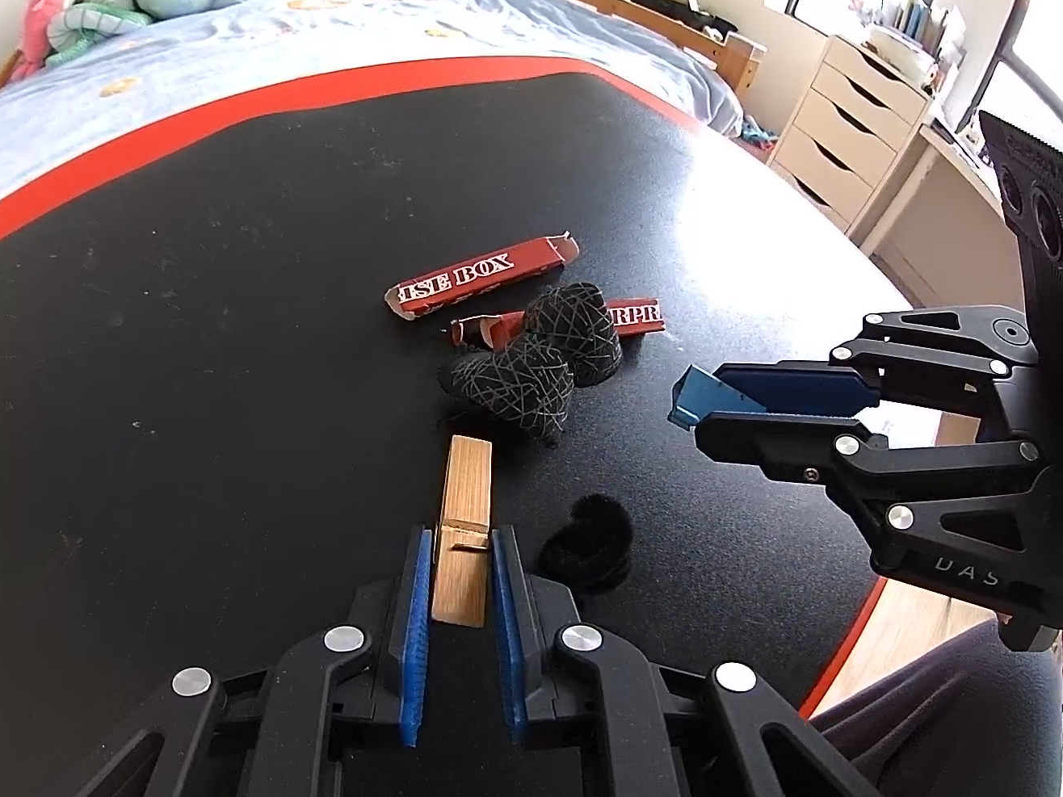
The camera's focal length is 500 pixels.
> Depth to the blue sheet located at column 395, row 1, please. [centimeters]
around 78.1 cm
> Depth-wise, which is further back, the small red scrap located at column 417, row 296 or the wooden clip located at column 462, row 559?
the small red scrap
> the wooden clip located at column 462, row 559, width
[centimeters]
around 1.3 cm
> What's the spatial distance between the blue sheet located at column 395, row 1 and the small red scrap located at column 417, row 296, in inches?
around 41.5 in
